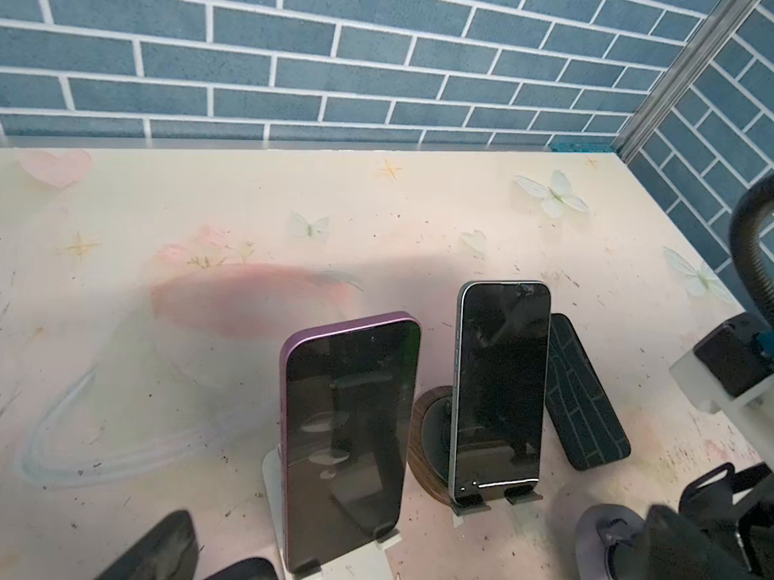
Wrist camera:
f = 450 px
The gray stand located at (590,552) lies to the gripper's right.
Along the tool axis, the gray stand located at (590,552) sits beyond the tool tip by 14 cm.
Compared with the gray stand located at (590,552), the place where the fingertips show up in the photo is higher.
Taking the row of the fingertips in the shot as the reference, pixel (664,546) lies below it.
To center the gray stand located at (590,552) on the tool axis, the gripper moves 13 cm to the right and 24 cm down.
